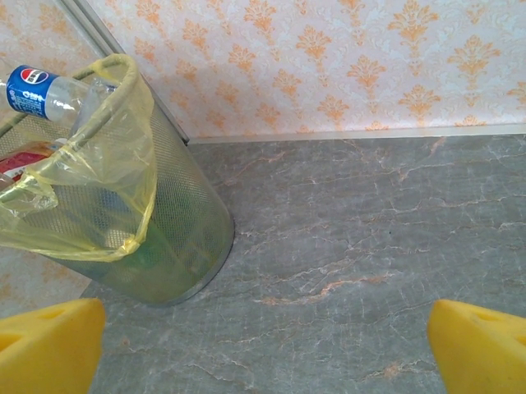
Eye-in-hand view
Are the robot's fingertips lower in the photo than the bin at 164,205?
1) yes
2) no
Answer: 1)
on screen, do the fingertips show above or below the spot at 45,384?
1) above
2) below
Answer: 1)
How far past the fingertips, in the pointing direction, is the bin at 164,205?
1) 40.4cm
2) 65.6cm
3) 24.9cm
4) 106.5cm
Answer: 3)
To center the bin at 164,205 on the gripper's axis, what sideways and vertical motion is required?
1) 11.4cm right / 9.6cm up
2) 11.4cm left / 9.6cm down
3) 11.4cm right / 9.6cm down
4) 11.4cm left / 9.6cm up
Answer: 2)
